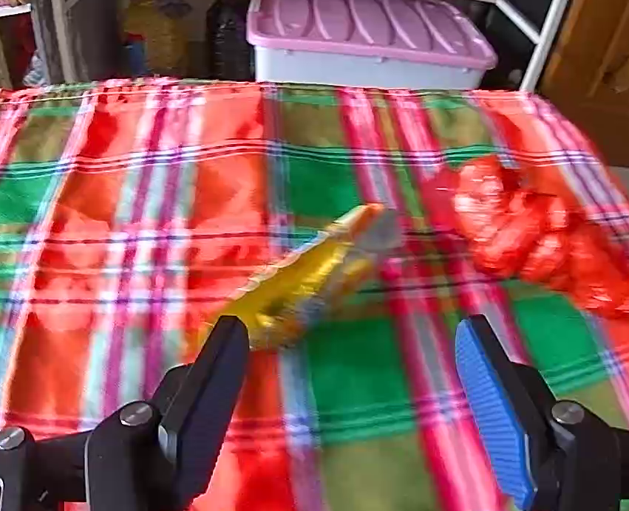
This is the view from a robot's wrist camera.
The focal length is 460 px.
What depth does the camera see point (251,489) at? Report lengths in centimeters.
15.5

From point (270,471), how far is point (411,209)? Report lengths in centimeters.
16.6

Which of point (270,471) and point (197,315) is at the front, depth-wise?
point (270,471)

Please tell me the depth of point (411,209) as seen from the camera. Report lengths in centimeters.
26.0

